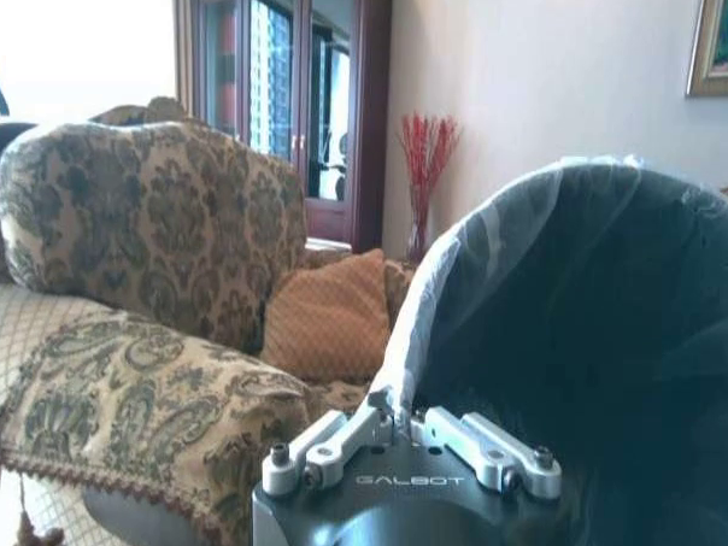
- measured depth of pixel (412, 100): 2.74 meters
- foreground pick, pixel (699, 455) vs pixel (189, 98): Pixel (699, 455)
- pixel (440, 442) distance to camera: 0.16 meters
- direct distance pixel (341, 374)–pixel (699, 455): 0.97 meters
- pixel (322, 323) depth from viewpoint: 1.22 meters
